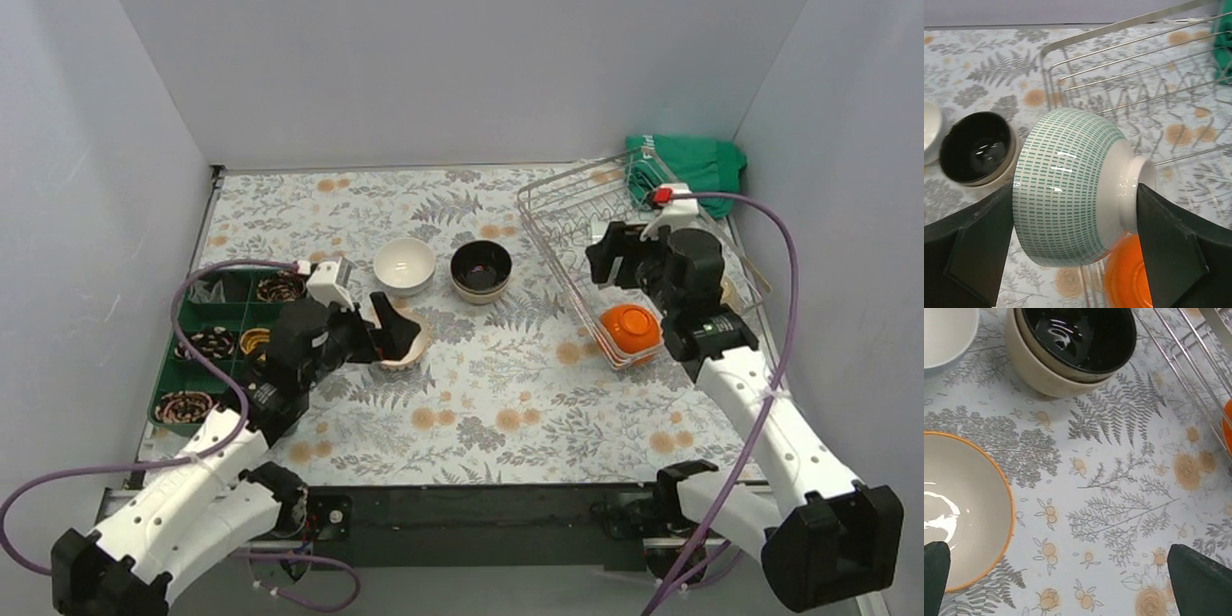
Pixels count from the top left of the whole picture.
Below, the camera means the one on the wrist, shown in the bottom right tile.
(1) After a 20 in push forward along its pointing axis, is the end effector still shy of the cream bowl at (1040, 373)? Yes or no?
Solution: No
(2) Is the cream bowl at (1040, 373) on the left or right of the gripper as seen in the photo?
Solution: Left, judging by the image.
